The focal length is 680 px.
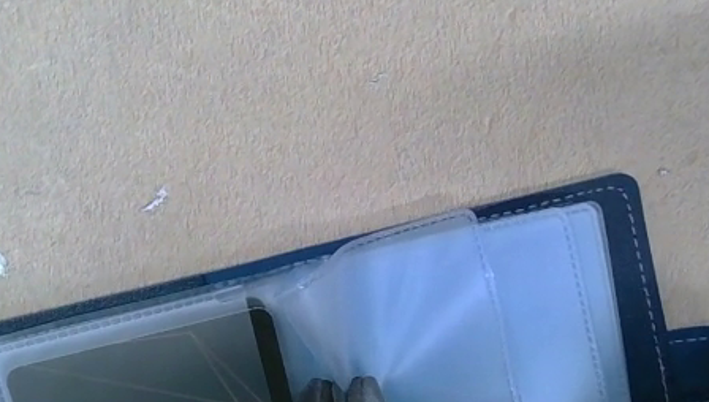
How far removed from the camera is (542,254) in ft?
0.505

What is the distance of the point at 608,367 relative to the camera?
0.155 m

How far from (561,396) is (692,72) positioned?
82 millimetres

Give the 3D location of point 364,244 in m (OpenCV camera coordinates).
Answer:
(0.002, 0.010, 0.152)

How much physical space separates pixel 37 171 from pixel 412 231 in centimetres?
8.1

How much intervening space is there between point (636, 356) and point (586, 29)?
7.8 cm

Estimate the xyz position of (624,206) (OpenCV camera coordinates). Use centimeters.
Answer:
(6.4, 0.1, 16.0)

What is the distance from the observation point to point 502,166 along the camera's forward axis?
157mm

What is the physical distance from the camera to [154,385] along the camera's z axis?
144mm

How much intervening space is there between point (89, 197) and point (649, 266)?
0.424ft

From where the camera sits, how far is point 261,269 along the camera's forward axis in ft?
0.497

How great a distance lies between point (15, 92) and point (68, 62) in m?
0.013

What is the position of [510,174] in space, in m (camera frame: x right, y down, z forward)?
(0.036, -0.006, 0.157)

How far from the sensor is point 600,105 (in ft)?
0.522

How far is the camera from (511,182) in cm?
15.7

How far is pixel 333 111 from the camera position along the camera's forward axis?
6.03 inches

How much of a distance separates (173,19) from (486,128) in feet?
0.236

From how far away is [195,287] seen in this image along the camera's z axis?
0.494 ft
